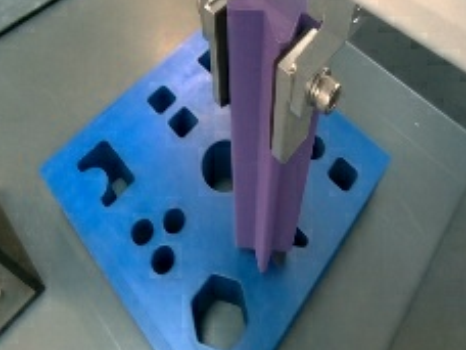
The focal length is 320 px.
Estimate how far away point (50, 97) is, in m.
0.388
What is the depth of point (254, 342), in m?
0.226
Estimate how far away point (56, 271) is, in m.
0.298
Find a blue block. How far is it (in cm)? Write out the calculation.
Location: (142, 187)
Endpoints: (71, 140), (307, 295)
Apparent size = sqrt((307 - 71)^2 + (295 - 140)^2) = 282 px
Actual size: about 23.6 cm
Depth = focal length * actual size / apparent size = 320 * 23.6 / 282 = 26.8 cm
